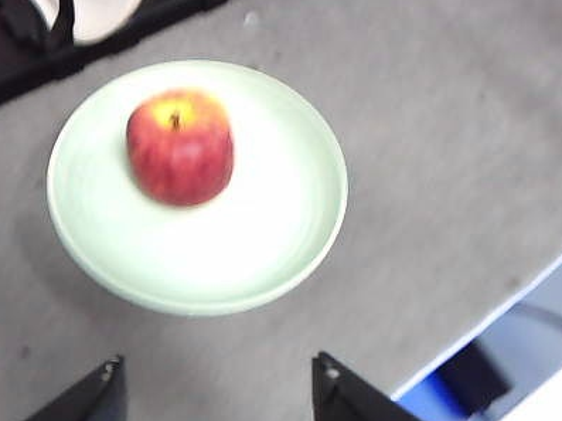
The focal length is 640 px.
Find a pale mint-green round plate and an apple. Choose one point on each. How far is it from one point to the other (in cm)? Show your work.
Pale mint-green round plate: at (224, 255), depth ≈ 42.5 cm
Apple: at (179, 131), depth ≈ 39.8 cm
Gap across the image ≈ 8.3 cm
Depth gap = 42.5 − 39.8 = 2.7 cm
Straight-line distance = √(gap across the image² + depth gap²) = √(8.3² + 2.7²) = 8.7 cm
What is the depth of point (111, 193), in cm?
44.6
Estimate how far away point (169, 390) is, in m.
0.385
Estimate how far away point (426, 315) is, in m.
0.416
